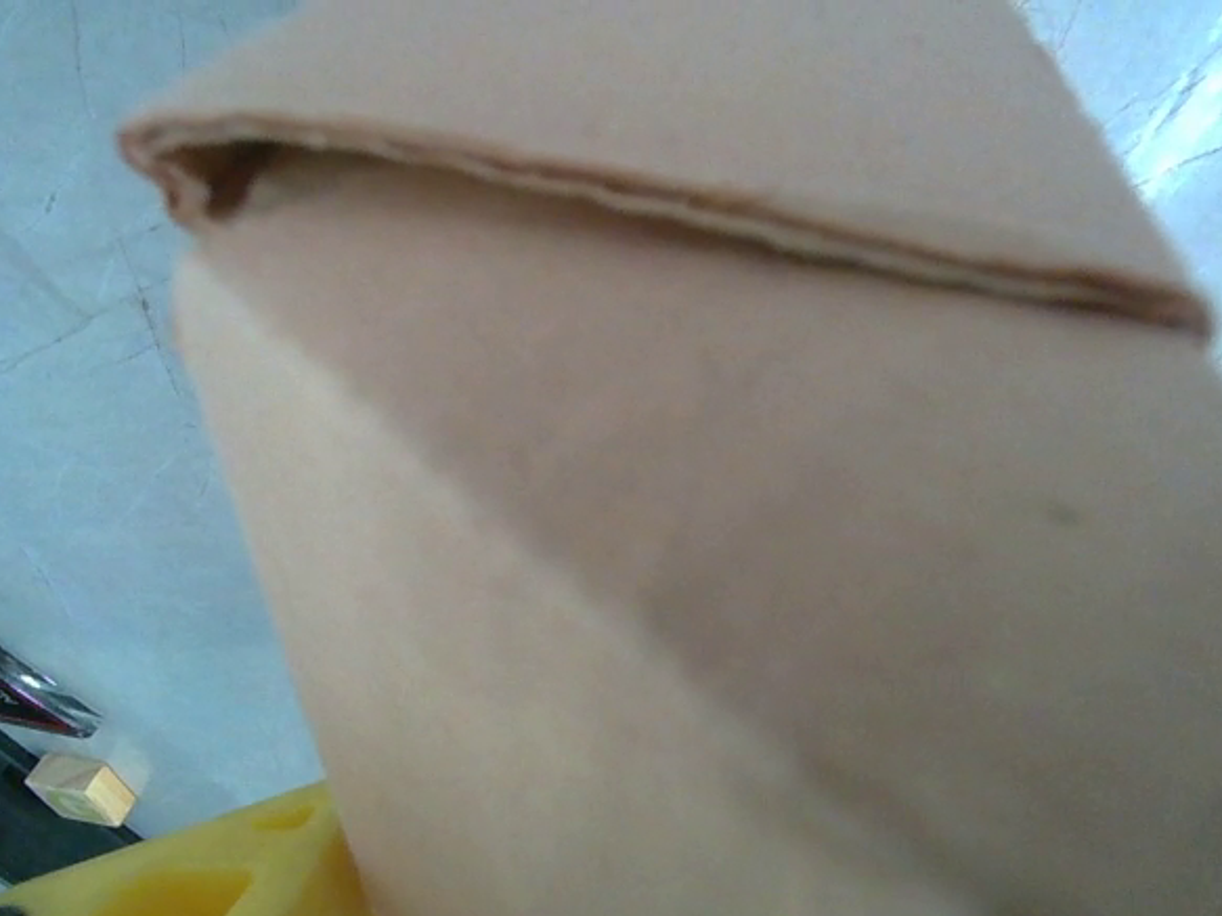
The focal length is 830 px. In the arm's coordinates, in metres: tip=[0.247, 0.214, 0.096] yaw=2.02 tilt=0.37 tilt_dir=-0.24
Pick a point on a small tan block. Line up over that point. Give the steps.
Small tan block: pixel (80, 787)
Going straight down, the gripper lands at: (695, 391)
Gap right in the picture ~ -0.230 m
Gap up in the picture ~ -0.215 m
Picture right, in the arm's axes = (cos(yaw), sin(yaw)) = (cos(2.02), sin(2.02)) = (-0.434, 0.901)
Picture up, in the arm's axes = (-sin(yaw), cos(yaw)) = (-0.901, -0.434)
Move = gap right * picture right + gap up * picture up = -0.230 * (-0.434, 0.901) + (-0.215) * (-0.901, -0.434) = (0.294, -0.114) m
Goal = tip + move = (0.247, 0.214) + (0.294, -0.114) = (0.541, 0.100) m
Distance to move = sqrt(0.294**2 + (-0.114)**2) = 0.315 m
Lined up already (within 0.02 m)? 0.315 >= 0.02, so no
